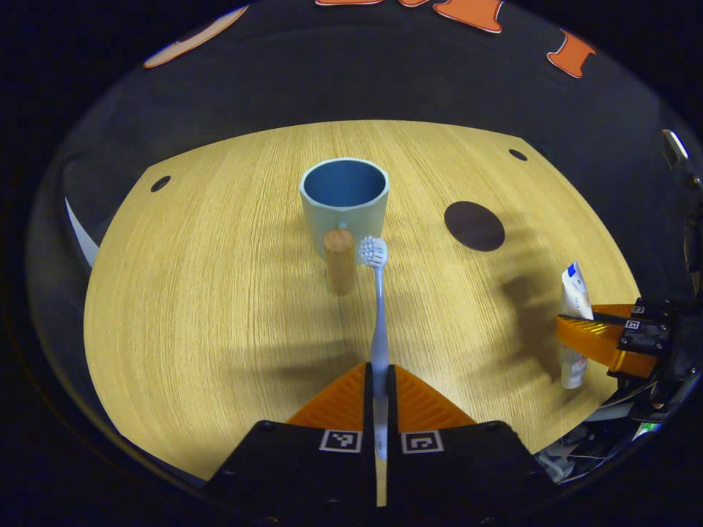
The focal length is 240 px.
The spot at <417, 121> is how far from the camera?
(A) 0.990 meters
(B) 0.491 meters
B

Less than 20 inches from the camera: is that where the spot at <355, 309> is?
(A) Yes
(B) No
A

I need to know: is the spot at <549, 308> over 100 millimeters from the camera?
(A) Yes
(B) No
A

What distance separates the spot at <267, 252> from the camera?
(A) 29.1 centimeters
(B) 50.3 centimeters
A

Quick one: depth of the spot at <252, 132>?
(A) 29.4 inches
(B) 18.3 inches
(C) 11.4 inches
B

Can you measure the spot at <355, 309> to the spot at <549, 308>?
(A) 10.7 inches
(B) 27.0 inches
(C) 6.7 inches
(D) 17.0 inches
A

